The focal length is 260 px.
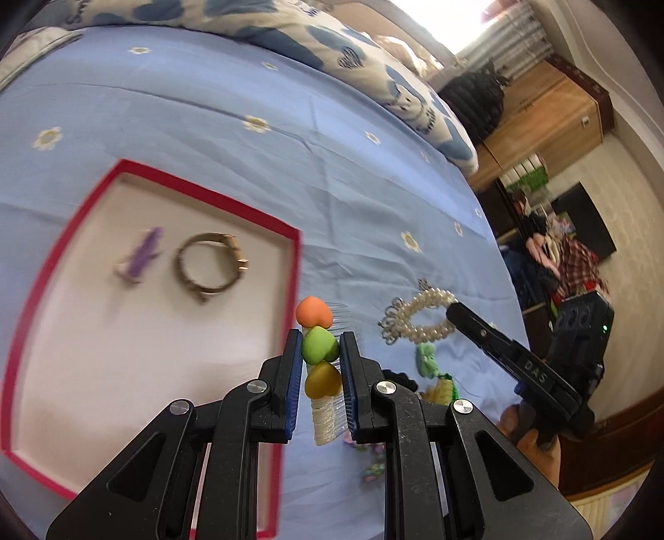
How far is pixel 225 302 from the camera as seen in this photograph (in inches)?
8.30

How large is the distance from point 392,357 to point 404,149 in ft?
2.094

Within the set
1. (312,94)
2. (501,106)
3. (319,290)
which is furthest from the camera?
(501,106)

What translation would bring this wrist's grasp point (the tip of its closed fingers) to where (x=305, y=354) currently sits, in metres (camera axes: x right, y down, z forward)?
(-0.006, 0.003, -0.017)

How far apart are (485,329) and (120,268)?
309 millimetres

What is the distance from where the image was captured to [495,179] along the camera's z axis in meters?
1.703

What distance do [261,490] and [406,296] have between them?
314mm

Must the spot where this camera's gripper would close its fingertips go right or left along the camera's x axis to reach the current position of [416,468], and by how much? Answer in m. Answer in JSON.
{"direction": "right", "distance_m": 0.022}

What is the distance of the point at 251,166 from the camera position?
0.301 meters

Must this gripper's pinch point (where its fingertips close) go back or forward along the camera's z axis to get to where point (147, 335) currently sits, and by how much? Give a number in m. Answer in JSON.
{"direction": "forward", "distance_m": 0.028}

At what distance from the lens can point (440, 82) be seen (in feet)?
3.831

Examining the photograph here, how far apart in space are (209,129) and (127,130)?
11.7 centimetres

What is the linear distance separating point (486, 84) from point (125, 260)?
2.434m

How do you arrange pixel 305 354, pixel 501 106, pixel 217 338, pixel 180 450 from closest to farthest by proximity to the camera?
1. pixel 180 450
2. pixel 305 354
3. pixel 217 338
4. pixel 501 106

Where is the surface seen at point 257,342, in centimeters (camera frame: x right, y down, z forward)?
(-5.4, 6.0, 21.0)

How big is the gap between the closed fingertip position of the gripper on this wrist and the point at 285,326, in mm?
95

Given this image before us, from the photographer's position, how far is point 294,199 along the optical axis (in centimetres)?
31.8

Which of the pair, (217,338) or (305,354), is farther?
(217,338)

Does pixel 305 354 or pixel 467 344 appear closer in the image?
pixel 305 354

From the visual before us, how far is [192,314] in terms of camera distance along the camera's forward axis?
0.189 meters

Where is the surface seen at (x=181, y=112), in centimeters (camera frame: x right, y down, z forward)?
(-19.5, -22.6, 26.9)

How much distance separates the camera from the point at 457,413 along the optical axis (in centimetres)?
6.1

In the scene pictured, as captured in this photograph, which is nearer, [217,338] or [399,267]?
[217,338]

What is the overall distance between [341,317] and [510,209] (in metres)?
2.079

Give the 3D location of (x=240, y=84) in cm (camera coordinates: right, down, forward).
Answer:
(-15.1, -35.8, 37.2)

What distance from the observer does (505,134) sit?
1529 mm

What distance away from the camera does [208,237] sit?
8.73 inches
